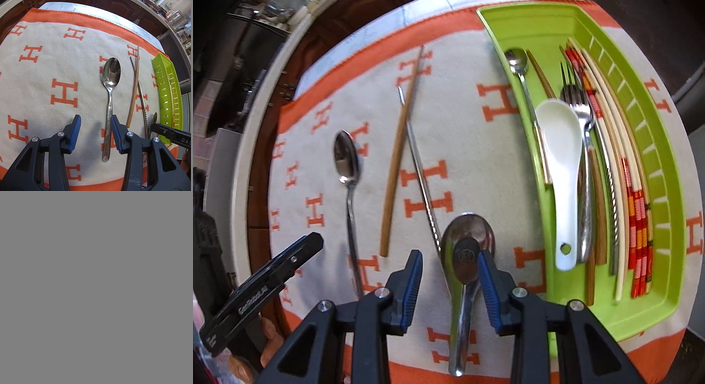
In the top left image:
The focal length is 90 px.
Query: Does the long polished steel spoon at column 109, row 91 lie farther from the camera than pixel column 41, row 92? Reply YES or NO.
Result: YES
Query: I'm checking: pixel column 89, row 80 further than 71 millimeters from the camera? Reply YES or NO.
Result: YES
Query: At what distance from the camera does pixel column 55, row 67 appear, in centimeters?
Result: Roughly 14.3 centimeters.
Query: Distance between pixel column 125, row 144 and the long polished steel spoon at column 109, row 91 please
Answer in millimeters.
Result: It's about 107 millimeters.
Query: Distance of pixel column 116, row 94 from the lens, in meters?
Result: That's 0.170 meters.
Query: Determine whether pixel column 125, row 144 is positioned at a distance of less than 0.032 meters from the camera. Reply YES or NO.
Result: NO
